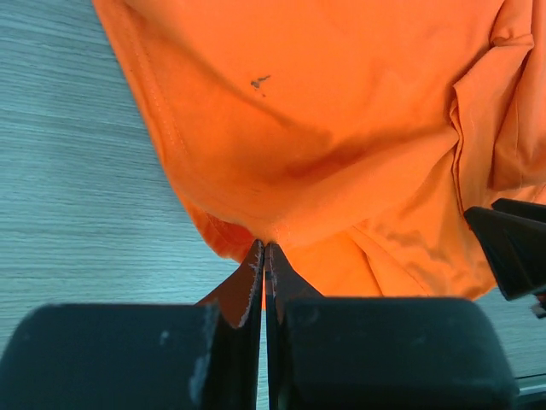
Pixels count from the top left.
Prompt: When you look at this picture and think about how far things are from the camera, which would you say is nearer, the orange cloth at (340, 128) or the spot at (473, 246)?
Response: The orange cloth at (340, 128).

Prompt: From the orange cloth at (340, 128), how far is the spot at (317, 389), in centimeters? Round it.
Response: Around 22 cm.

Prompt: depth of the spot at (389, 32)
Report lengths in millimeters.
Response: Around 236 mm.

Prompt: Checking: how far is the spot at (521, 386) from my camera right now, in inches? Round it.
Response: Around 17 in.

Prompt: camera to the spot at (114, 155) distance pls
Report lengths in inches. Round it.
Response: Around 8 in.

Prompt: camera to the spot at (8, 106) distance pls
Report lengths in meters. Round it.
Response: Around 0.18 m.

